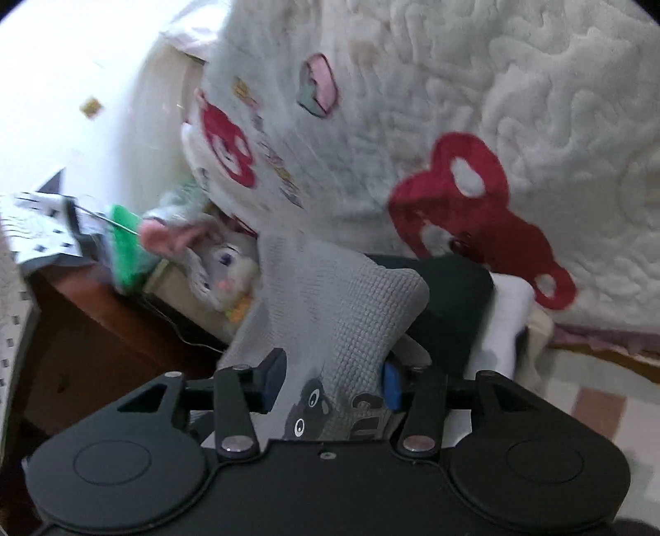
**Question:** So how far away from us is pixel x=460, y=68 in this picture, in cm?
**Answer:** 18.2 centimeters

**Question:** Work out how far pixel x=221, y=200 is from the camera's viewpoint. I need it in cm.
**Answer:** 71.6 centimeters

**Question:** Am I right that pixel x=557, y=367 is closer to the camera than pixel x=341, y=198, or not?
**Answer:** Yes

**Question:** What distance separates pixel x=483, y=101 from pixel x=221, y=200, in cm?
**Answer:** 65.5 centimeters

